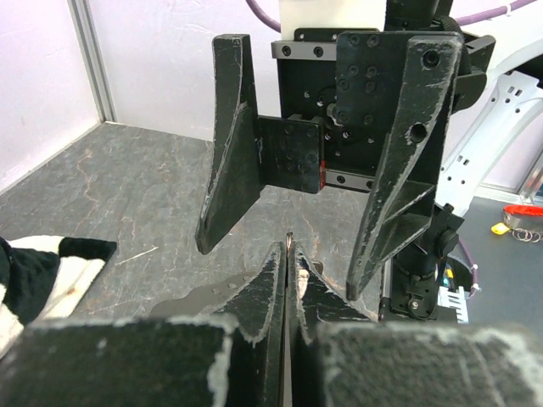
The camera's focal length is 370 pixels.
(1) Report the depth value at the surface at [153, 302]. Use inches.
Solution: 21.1
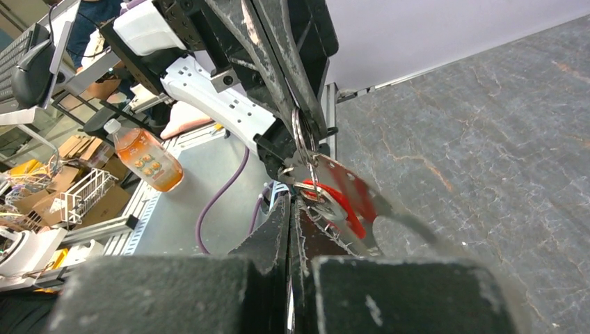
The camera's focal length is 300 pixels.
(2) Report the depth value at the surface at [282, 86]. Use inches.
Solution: 4.6
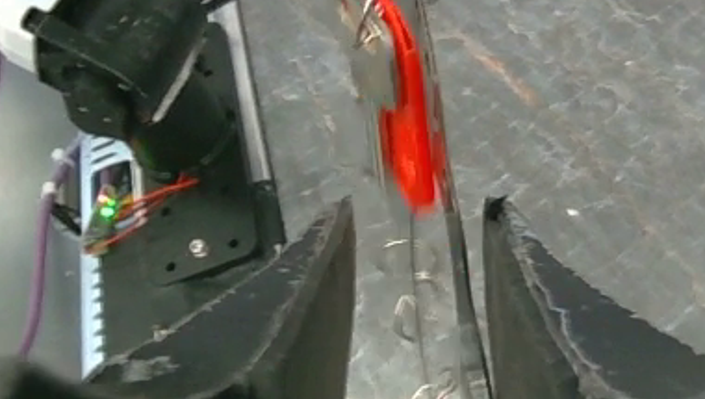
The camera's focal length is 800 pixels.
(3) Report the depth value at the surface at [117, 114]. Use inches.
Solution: 17.0
